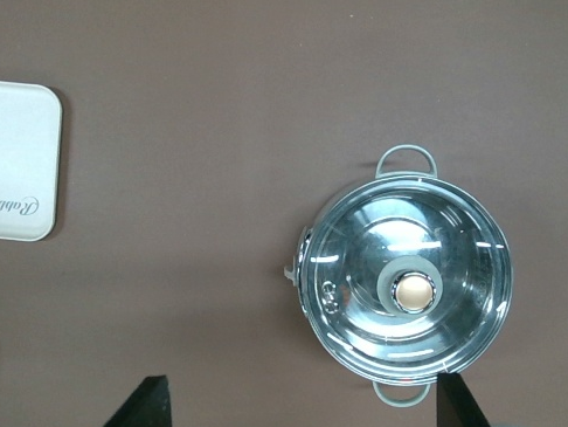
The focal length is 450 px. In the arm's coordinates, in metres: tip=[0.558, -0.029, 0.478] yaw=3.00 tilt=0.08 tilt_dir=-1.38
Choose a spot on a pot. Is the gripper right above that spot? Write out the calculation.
Pot: at (399, 273)
Spot straight below the gripper: (331, 251)
Gap right in the picture ≈ 0.072 m
Gap up in the picture ≈ -0.011 m
Picture right, in the arm's axes = (cos(yaw), sin(yaw)) = (cos(3.00), sin(3.00)) = (-0.990, 0.141)
Picture up, in the arm's axes = (-sin(yaw), cos(yaw)) = (-0.141, -0.990)
Move = gap right * picture right + gap up * picture up = 0.072 * (-0.990, 0.141) + (-0.011) * (-0.141, -0.990) = (-0.070, 0.021) m
Target = tip + move = (0.558, -0.029) + (-0.070, 0.021) = (0.488, -0.008) m
Distance to move = sqrt((-0.070)^2 + 0.021^2) = 0.073 m
Lined up (within 0.02 m)? 0.073 >= 0.02, so no
